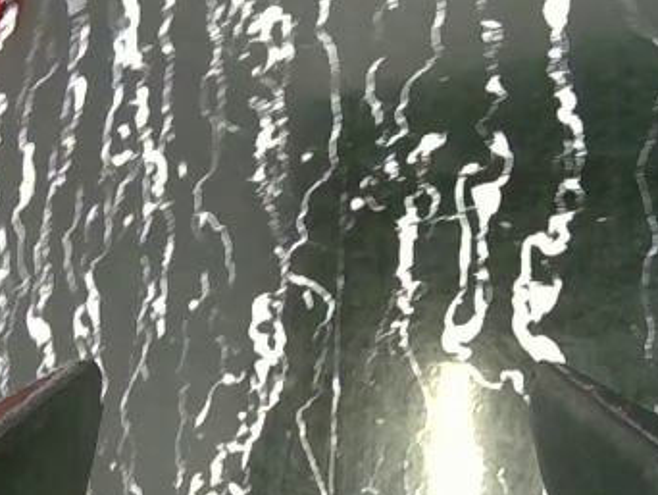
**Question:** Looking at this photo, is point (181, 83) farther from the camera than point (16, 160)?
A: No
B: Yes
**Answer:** A

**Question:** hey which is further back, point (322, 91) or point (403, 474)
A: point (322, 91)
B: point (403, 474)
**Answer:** A

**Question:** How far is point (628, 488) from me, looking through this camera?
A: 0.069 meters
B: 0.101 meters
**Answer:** B

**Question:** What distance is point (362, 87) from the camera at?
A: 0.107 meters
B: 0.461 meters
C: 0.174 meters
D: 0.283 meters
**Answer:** B

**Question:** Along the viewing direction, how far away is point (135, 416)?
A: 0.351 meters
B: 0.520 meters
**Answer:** B

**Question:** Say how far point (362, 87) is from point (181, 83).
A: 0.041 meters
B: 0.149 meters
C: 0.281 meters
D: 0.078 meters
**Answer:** B

